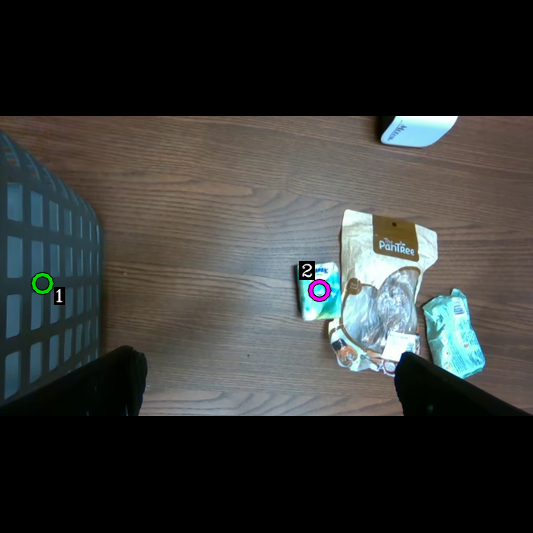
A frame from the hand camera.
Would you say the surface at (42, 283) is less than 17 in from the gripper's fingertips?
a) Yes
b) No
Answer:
a)
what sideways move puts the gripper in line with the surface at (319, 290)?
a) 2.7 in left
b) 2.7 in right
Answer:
b)
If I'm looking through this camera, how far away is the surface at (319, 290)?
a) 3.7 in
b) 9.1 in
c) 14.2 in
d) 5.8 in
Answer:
c)
